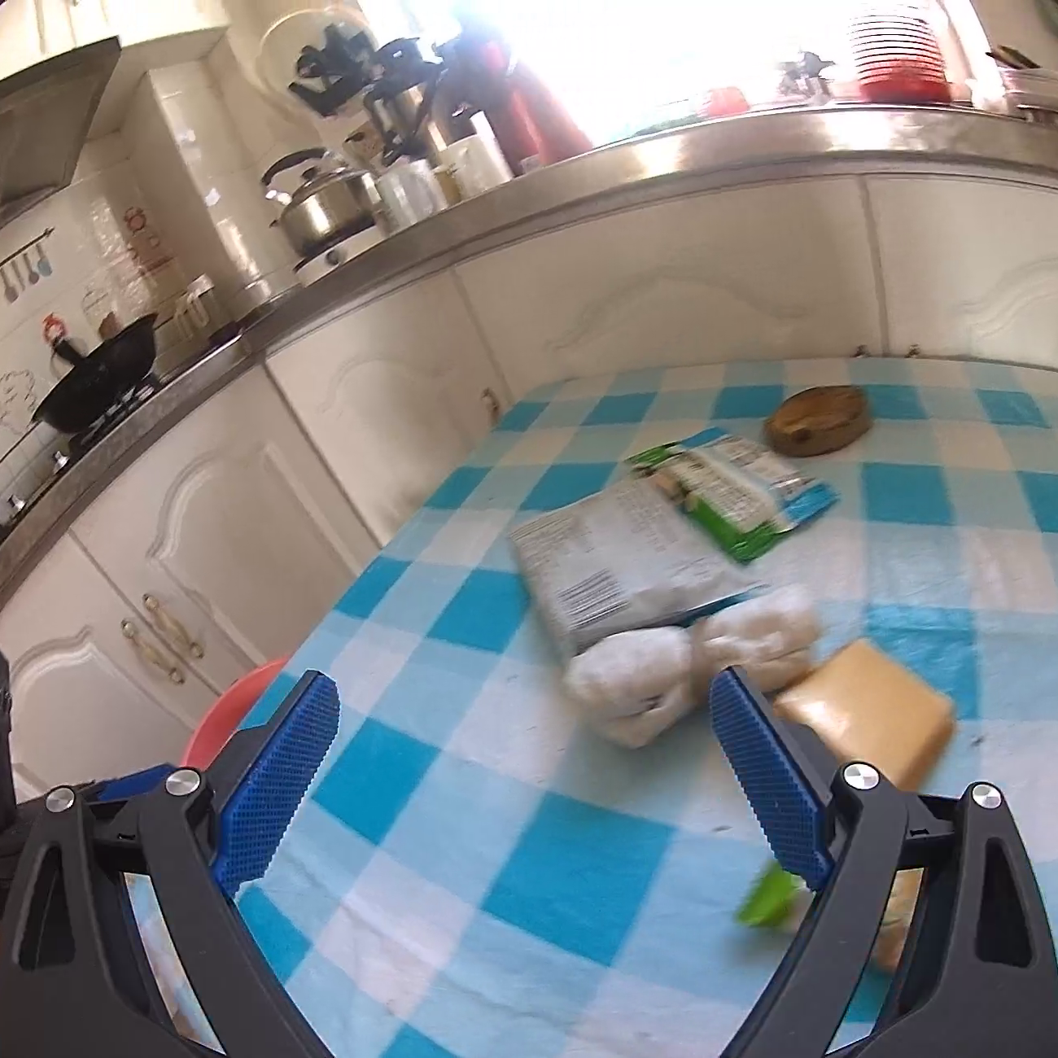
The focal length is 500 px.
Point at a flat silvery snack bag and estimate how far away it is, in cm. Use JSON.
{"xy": [607, 561], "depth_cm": 23.9}
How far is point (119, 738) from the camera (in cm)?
49.9
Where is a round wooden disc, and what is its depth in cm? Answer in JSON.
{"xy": [819, 421], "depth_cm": 27.3}
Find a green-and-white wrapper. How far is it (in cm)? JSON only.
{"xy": [729, 487], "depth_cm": 26.1}
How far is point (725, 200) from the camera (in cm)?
31.5
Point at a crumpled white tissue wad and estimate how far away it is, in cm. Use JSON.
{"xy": [640, 688], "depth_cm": 16.3}
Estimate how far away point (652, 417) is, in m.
0.38
